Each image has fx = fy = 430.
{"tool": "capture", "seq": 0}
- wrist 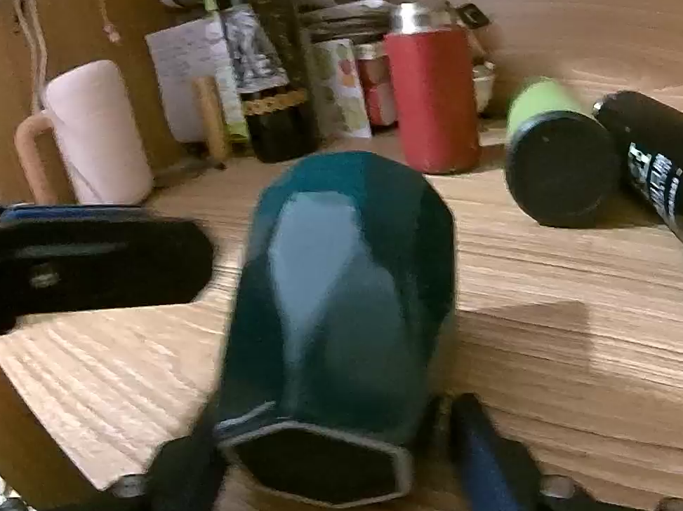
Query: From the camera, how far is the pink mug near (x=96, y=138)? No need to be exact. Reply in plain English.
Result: From the viewpoint of this photo, the pink mug near (x=96, y=138) is 34 centimetres away.
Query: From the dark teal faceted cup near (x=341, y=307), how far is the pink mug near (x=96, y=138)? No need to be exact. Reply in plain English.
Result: The dark teal faceted cup near (x=341, y=307) and the pink mug near (x=96, y=138) sit about 37 centimetres from each other.
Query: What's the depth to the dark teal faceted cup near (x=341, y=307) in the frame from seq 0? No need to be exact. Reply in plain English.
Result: The distance between the lens and the dark teal faceted cup near (x=341, y=307) in the frame from seq 0 is 9 centimetres.
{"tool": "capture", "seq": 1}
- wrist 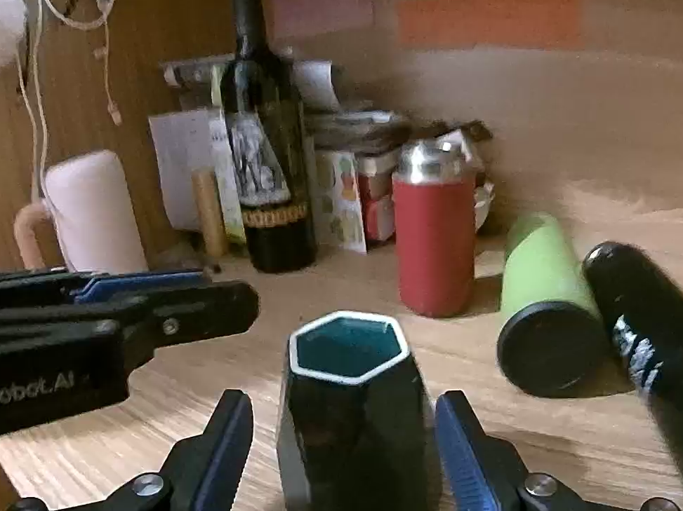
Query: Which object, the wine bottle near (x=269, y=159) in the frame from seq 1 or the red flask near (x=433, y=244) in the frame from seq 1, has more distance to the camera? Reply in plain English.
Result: Measured from the camera, the farther of the wine bottle near (x=269, y=159) in the frame from seq 1 and the red flask near (x=433, y=244) in the frame from seq 1 is the wine bottle.
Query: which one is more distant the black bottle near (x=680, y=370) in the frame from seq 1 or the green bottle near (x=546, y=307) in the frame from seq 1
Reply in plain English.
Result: In terms of distance to the camera, between the black bottle near (x=680, y=370) in the frame from seq 1 and the green bottle near (x=546, y=307) in the frame from seq 1 the larger belongs to the green bottle.
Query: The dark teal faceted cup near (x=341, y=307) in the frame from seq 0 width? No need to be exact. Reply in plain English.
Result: The dark teal faceted cup near (x=341, y=307) in the frame from seq 0 is approximately 5 centimetres in width.
